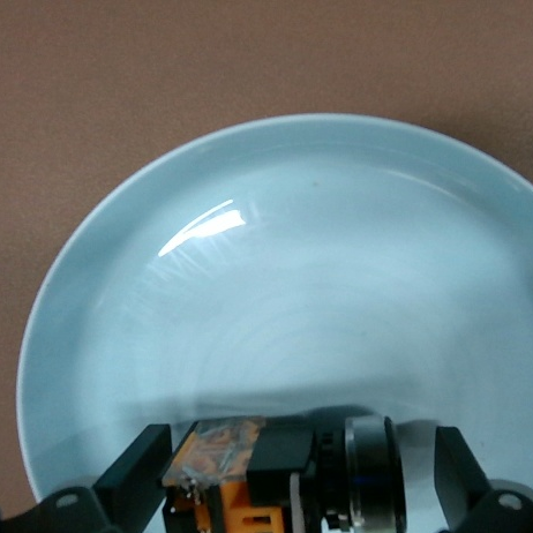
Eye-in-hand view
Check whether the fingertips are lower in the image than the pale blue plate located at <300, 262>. yes
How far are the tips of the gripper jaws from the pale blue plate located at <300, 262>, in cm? 7.3 centimetres
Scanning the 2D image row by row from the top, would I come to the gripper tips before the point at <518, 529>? yes
